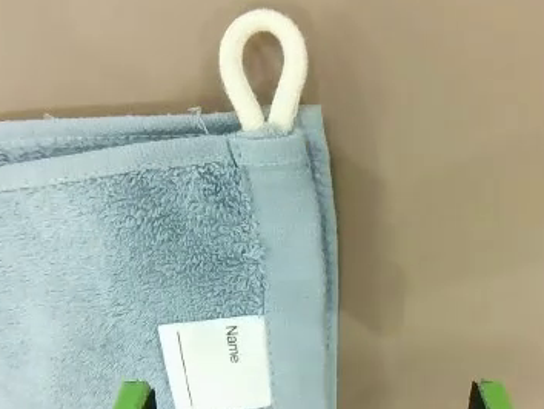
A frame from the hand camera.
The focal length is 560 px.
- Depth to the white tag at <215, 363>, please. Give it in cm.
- ~17.6 cm
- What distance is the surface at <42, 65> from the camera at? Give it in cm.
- ~15.1 cm
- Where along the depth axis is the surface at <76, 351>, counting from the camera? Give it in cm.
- ~18.0 cm
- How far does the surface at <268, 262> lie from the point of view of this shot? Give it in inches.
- ~6.4 in
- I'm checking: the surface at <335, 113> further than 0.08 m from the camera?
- Yes
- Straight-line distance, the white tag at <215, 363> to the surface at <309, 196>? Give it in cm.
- ~6.7 cm
